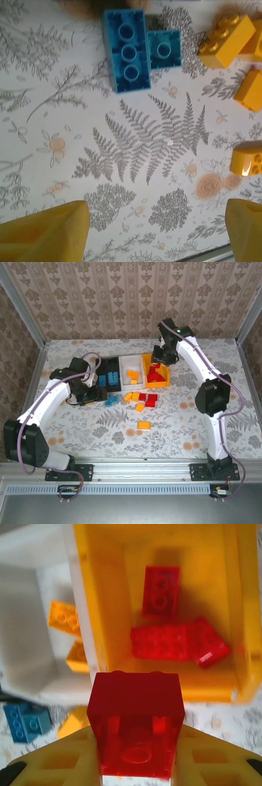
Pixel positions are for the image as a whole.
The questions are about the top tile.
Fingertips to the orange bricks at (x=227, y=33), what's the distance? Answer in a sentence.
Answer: Distance from the claw tips to the orange bricks at (x=227, y=33) is estimated at 6.9 inches.
